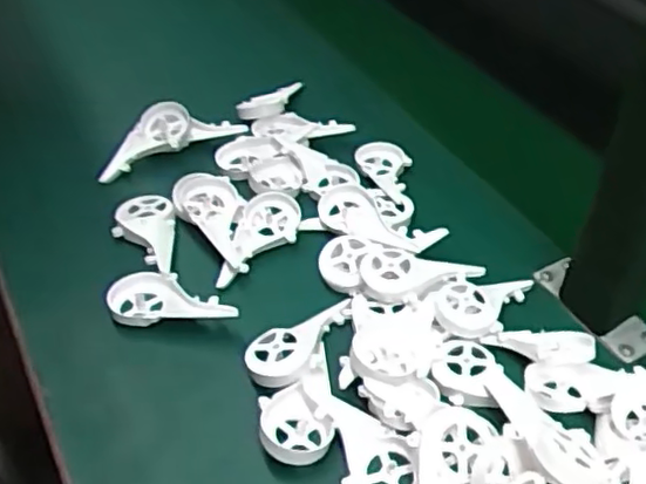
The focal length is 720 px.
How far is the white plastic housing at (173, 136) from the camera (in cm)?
64.1
